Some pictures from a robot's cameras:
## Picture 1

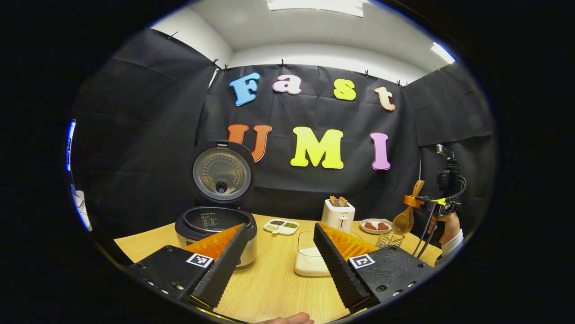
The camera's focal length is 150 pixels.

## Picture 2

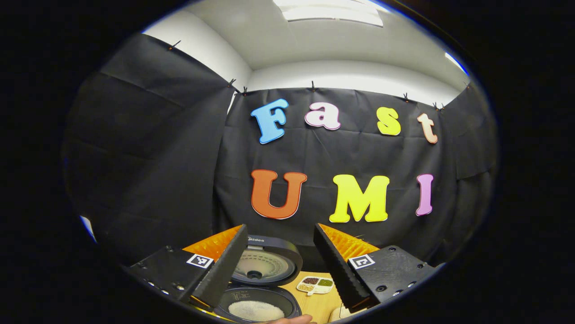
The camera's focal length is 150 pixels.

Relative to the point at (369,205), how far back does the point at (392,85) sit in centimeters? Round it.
18
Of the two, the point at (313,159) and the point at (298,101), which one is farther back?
point at (298,101)
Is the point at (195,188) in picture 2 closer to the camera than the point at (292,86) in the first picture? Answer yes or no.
yes
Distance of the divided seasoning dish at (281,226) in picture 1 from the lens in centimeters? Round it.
64
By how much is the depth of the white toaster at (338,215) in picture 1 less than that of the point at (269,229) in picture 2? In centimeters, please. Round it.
21
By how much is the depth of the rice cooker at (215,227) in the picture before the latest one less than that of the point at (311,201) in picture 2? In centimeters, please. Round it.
32
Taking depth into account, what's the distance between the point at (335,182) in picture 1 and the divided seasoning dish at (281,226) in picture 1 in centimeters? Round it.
44
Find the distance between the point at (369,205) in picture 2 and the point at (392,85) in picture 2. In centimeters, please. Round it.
113
